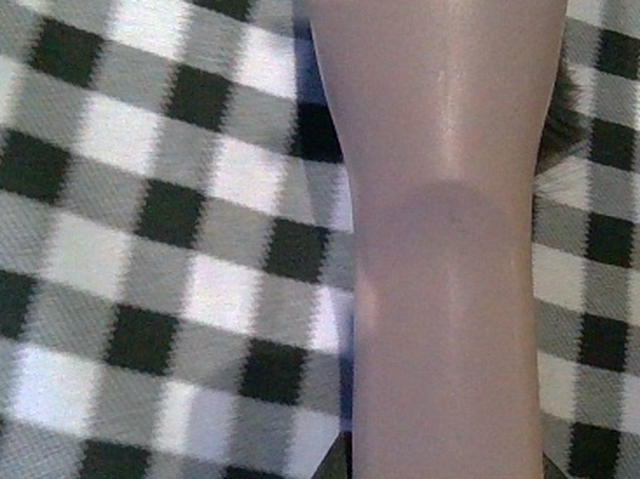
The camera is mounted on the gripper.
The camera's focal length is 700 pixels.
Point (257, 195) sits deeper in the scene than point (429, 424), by thirty-nine millimetres.
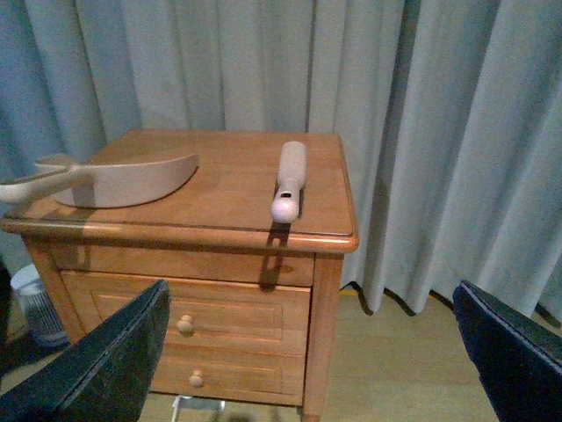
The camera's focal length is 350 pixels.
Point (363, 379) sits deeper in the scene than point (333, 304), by three hundred thirty-four millimetres.
